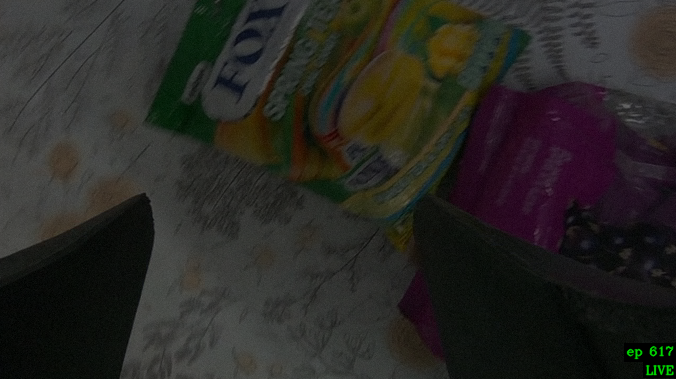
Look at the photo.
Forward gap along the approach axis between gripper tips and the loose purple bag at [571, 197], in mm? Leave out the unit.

32

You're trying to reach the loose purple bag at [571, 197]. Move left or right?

right

